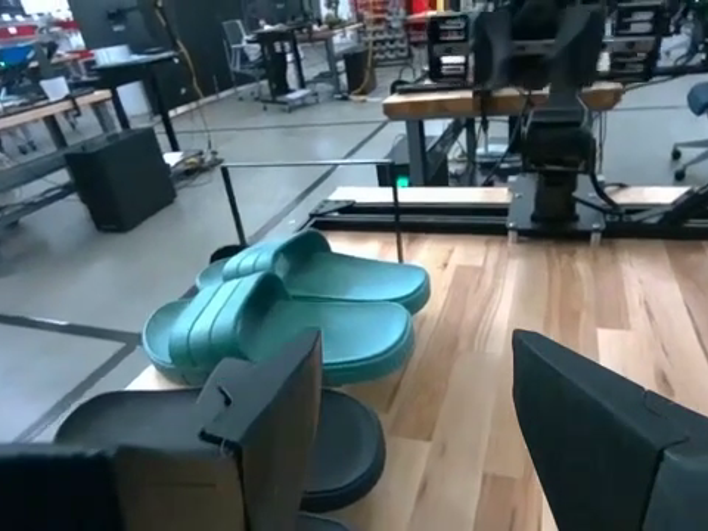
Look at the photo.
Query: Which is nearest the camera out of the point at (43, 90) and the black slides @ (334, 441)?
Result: I'd say the black slides @ (334, 441).
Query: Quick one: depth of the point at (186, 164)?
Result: That's 4.48 m.
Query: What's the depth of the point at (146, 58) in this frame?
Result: Estimated at 4.09 m.
